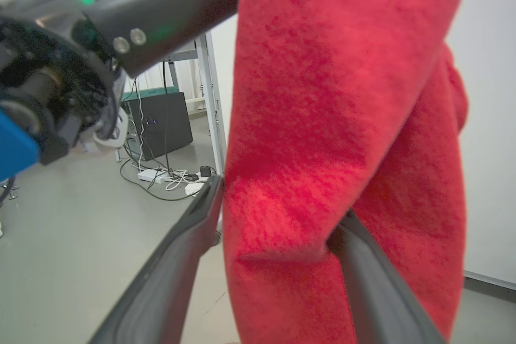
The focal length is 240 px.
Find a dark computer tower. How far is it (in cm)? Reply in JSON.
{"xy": [159, 122], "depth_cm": 183.9}
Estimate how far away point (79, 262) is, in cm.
84.1
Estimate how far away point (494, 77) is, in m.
0.447
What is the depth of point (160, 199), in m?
1.242
